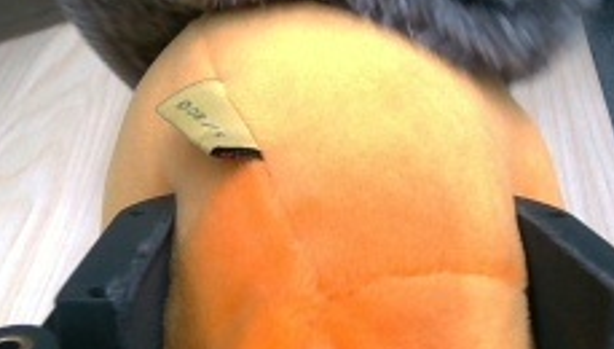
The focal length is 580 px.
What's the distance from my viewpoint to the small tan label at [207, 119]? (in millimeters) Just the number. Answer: 88
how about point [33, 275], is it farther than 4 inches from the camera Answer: yes
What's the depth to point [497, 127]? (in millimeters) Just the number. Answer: 111
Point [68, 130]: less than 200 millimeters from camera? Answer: no
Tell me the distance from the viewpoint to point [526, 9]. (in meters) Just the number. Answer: 0.111
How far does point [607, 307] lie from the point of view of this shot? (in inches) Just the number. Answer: 2.8
